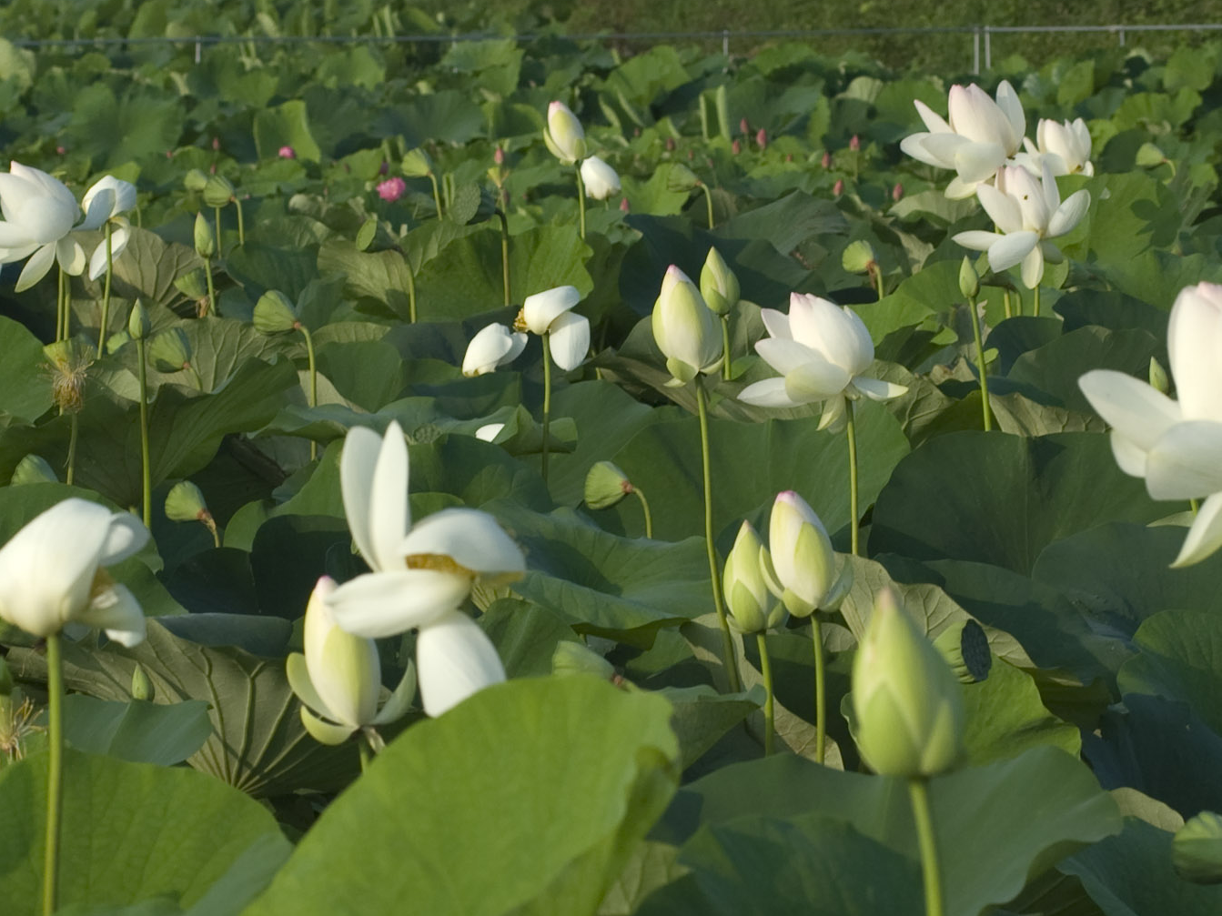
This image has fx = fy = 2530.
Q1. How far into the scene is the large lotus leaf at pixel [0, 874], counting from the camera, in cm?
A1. The large lotus leaf at pixel [0, 874] sits about 155.7 centimeters away.

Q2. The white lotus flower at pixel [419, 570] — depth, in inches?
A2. Roughly 56.4 inches.

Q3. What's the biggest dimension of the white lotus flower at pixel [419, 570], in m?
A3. I'd say 0.161 meters.

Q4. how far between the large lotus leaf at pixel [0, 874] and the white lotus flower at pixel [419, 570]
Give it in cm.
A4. About 34.5 centimeters apart.

